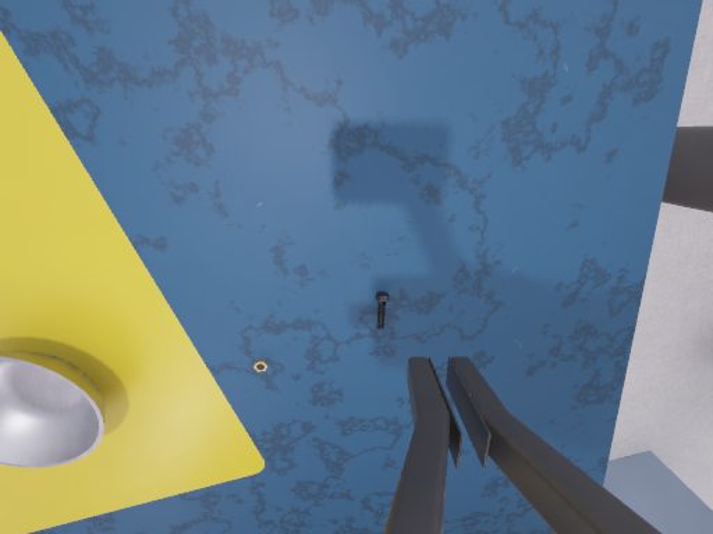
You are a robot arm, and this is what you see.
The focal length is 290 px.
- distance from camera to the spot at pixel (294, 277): 8.5 inches
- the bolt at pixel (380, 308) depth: 8.9 inches
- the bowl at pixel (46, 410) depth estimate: 9.3 inches
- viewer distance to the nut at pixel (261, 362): 9.4 inches
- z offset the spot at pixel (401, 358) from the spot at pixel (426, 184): 2.4 inches
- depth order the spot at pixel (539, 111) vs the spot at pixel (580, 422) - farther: The spot at pixel (580, 422)
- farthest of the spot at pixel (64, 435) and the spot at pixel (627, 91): The spot at pixel (64, 435)
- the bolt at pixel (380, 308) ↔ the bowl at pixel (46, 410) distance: 11.1 inches
